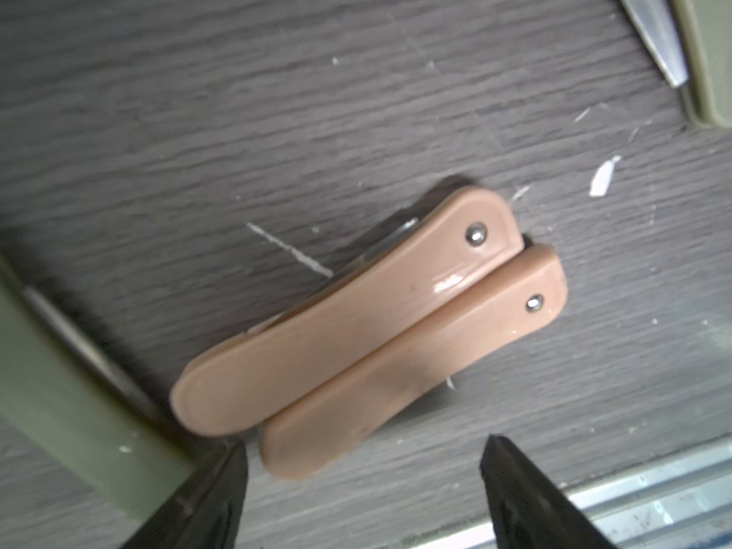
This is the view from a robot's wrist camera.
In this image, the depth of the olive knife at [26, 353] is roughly 3.1 inches.
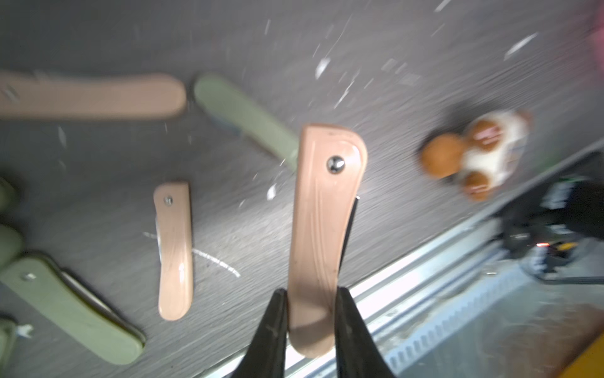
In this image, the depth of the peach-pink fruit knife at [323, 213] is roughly 3.0 inches.
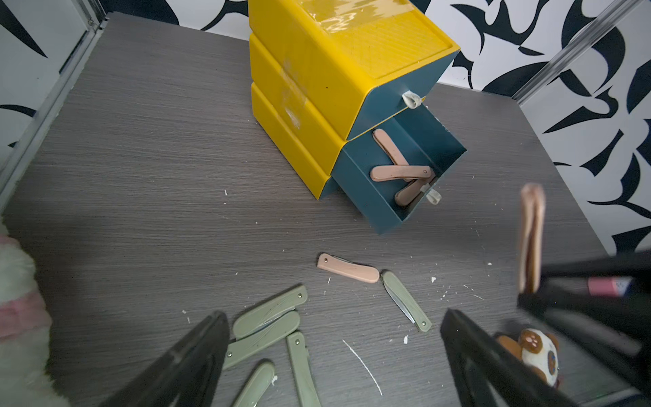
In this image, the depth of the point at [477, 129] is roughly 24.9 inches.
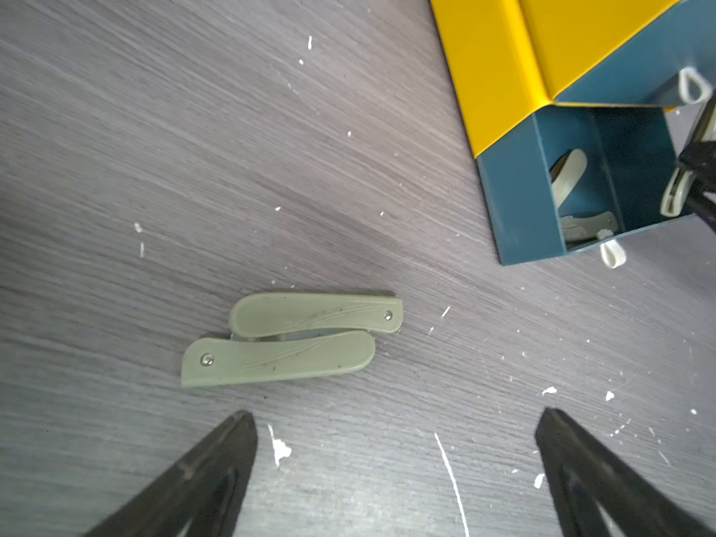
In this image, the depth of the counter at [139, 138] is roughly 6.8 inches.
